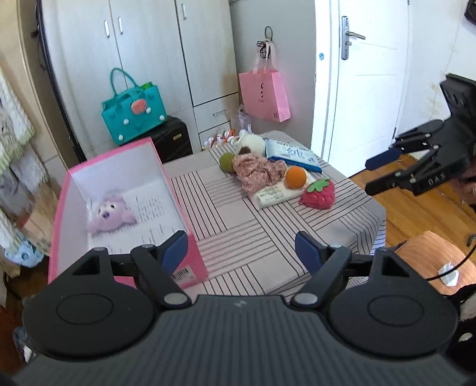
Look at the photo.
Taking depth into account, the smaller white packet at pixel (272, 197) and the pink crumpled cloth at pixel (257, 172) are 0.054 m apart.
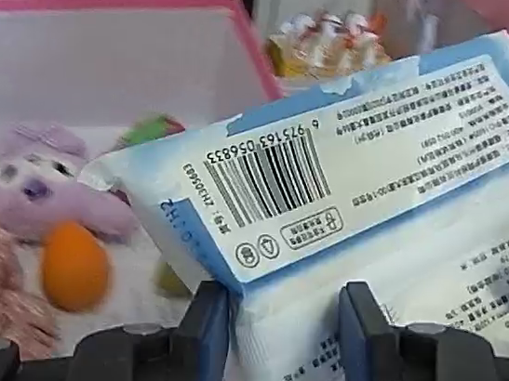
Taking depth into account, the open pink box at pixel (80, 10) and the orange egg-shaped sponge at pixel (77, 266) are 0.168 m apart.
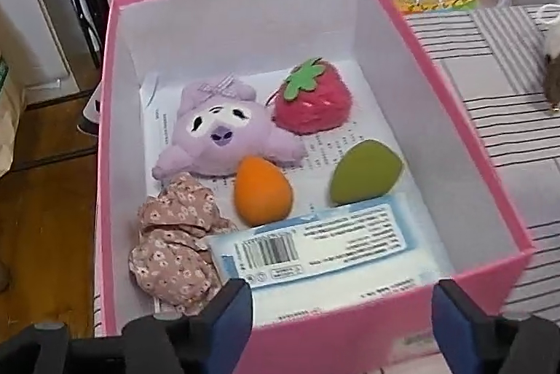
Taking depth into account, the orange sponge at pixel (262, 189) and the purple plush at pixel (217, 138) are 0.058 m apart.
